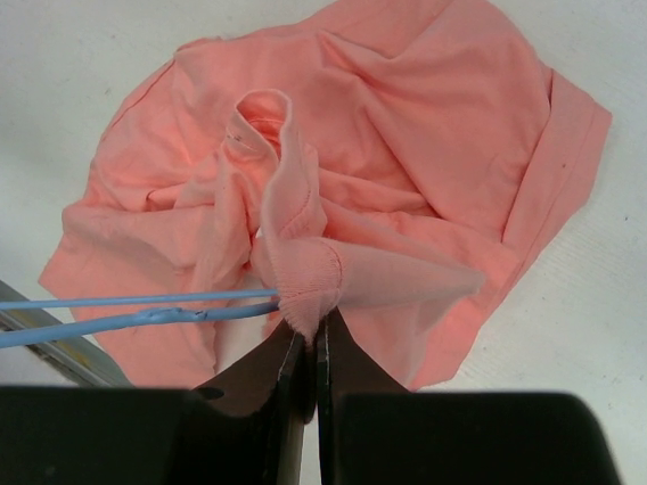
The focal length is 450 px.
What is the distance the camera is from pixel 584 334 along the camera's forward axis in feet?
1.068

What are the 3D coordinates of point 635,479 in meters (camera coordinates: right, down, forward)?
(0.239, 0.182, 0.325)

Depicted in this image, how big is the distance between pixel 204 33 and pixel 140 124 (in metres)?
0.091

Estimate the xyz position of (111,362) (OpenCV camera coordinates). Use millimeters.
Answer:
(-193, 110, 405)

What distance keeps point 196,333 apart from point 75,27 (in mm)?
278

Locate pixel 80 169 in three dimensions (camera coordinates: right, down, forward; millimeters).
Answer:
(-212, -64, 394)

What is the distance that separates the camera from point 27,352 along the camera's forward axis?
41.5 cm

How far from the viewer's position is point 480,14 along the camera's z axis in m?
0.303

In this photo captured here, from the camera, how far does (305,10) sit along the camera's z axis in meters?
0.350

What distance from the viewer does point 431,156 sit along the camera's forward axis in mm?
323

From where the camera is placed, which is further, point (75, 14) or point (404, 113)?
point (75, 14)

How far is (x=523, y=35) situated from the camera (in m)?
0.302

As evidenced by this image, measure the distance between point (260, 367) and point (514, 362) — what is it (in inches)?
11.95

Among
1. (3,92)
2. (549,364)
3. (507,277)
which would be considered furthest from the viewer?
(3,92)

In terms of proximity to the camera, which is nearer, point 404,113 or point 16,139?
point 404,113

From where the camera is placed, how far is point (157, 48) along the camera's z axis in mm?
374

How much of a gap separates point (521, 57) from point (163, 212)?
10.87 inches

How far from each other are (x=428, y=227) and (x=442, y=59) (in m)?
0.113

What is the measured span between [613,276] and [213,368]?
12.47 inches

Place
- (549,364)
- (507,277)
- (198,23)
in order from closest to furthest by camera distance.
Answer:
1. (507,277)
2. (549,364)
3. (198,23)

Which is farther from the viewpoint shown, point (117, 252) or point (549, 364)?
point (117, 252)

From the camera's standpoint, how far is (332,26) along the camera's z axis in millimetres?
346

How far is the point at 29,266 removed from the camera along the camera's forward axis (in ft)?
1.345
